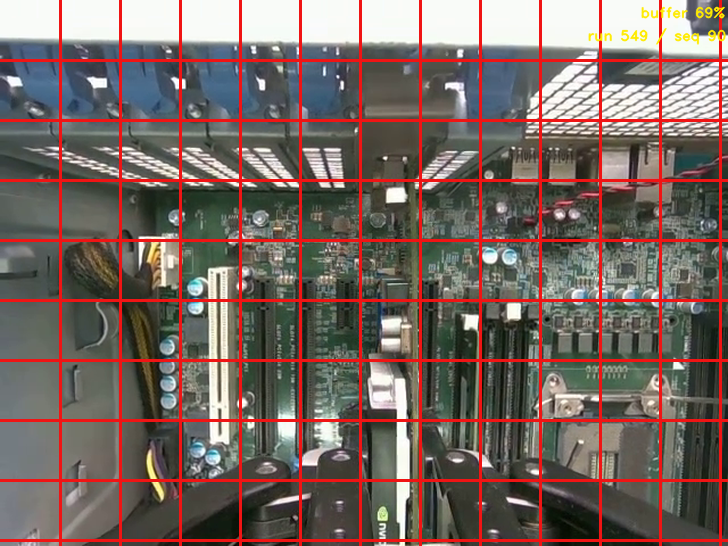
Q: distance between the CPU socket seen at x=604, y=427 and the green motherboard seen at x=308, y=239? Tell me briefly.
Roughly 18.2 centimetres in a straight line.
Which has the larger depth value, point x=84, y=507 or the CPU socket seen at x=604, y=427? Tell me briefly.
The CPU socket seen at x=604, y=427 is farther.
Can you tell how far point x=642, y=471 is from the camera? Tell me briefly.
About 23.5 centimetres from the camera.
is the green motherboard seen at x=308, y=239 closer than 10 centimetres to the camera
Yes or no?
no
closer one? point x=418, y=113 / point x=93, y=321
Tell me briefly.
Point x=418, y=113 sits closer.
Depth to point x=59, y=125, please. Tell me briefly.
11.4 centimetres from the camera.
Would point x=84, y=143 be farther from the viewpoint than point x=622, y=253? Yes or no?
no
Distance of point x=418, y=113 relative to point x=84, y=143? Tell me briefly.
About 9.3 centimetres.
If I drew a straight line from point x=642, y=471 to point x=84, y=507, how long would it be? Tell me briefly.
Straight line: 26.7 centimetres.
